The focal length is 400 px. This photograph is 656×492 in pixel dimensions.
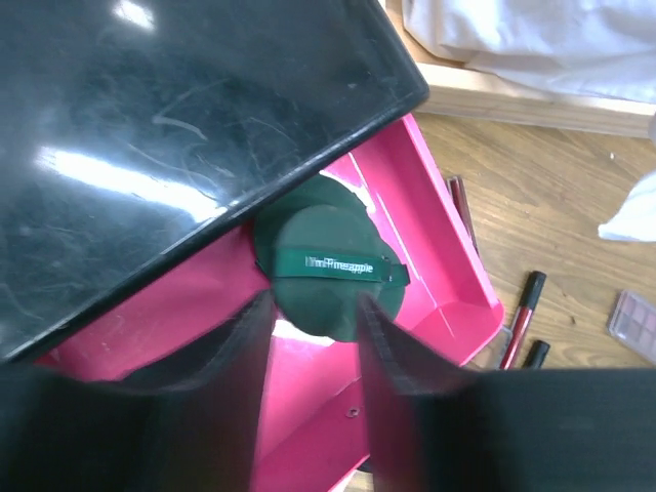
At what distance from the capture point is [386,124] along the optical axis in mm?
138

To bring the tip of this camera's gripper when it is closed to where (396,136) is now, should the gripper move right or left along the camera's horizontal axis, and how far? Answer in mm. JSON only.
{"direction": "right", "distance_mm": 34}

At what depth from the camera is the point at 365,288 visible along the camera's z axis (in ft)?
0.525

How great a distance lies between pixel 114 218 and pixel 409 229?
0.131 meters

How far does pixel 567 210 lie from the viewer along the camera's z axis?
40.8 cm

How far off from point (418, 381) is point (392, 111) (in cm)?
9.7

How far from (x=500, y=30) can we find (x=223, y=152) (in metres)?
0.252

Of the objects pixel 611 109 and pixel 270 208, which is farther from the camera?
pixel 611 109

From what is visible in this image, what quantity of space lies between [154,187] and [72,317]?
1.58 inches

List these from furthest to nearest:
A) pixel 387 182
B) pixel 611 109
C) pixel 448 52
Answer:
pixel 611 109 → pixel 448 52 → pixel 387 182

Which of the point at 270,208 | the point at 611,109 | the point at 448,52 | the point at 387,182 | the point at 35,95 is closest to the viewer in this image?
the point at 35,95

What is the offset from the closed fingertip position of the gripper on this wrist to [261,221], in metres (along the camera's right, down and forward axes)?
(-0.022, -0.031, 0.018)

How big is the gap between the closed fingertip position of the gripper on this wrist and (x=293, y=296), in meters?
0.008

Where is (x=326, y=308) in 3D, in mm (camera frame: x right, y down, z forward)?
(-2, 22, 155)

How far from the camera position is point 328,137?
0.128 m

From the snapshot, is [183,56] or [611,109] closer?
[183,56]

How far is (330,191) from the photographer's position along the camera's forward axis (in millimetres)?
173

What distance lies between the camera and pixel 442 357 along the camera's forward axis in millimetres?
87

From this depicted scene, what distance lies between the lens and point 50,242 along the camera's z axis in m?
0.103

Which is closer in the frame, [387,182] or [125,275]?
[125,275]

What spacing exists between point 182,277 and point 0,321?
0.067 m

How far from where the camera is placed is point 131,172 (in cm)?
10.9

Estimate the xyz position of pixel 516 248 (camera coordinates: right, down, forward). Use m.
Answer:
(0.178, -0.002, 0.384)

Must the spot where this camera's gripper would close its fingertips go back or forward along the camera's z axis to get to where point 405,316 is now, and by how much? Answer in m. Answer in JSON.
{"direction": "forward", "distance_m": 0.050}

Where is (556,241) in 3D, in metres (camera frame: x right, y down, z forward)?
(0.227, -0.010, 0.401)

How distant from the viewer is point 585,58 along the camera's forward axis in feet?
0.833

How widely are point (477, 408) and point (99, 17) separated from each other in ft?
0.428
